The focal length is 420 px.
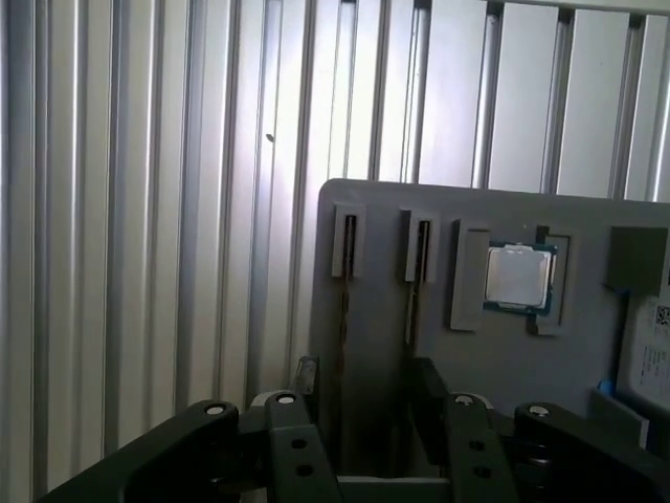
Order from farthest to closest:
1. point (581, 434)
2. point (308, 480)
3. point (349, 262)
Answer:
point (349, 262) > point (581, 434) > point (308, 480)

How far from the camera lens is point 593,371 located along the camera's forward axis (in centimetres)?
23.0

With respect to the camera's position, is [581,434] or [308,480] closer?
[308,480]

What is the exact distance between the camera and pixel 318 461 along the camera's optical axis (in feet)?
0.269

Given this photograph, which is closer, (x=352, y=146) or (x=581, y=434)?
(x=581, y=434)

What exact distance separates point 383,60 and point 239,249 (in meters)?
0.129

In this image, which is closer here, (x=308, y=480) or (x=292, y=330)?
(x=308, y=480)

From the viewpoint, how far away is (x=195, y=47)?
219mm

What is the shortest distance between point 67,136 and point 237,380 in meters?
0.162

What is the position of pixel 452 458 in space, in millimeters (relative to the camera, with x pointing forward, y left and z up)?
(81, -23, -40)

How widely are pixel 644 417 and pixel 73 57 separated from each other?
350 mm

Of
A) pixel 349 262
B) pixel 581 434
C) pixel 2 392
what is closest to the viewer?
pixel 581 434

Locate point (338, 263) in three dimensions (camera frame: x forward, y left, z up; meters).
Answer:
(0.209, -0.001, -0.004)

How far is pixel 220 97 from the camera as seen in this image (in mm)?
221

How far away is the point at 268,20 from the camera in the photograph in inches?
8.60

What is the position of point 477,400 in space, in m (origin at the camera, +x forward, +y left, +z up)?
(0.111, -0.038, -0.039)

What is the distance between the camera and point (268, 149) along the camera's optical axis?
8.84 inches

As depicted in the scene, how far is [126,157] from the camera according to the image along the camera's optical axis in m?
0.223

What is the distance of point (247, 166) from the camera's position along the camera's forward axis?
0.225 m

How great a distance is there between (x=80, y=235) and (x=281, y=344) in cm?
12.6

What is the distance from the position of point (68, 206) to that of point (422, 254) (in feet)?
0.630

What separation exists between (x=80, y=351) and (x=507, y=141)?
0.266 metres

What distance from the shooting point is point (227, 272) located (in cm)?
23.0
